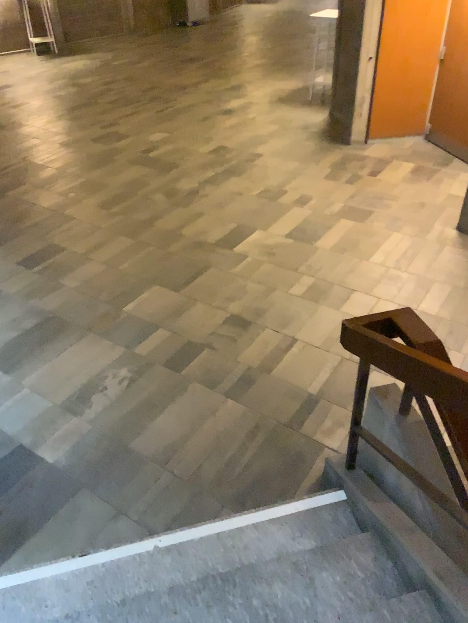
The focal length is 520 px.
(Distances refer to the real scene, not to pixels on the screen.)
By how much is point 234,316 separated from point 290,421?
41.1 inches

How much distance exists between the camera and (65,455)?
9.25 feet

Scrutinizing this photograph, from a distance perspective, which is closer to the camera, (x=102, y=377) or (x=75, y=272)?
(x=102, y=377)

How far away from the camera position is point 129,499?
2592 mm

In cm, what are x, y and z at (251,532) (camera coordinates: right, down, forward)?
(8, 102, 231)

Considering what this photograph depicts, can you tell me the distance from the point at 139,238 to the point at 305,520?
3.13 metres

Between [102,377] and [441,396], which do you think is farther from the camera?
[102,377]

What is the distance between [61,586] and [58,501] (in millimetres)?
520

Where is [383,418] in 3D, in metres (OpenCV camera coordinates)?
(0.69, 0.52, 2.37)

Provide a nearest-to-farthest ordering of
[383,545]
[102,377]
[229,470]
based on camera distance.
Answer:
1. [383,545]
2. [229,470]
3. [102,377]

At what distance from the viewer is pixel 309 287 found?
13.3ft

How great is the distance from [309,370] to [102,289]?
71.0 inches

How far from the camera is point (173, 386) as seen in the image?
3.23m

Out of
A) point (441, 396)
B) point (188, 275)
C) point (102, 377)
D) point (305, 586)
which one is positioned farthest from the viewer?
point (188, 275)

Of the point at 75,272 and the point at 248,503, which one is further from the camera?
the point at 75,272

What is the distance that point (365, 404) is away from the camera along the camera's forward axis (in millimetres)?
2420

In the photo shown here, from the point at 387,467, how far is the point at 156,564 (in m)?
1.10

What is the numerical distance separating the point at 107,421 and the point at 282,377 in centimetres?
110

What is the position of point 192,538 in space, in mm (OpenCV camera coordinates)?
(-179, 1036, 2297)

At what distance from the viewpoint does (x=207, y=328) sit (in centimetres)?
368

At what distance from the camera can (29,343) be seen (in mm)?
3592

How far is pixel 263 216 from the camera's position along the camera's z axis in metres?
4.97

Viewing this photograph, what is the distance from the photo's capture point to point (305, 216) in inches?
195
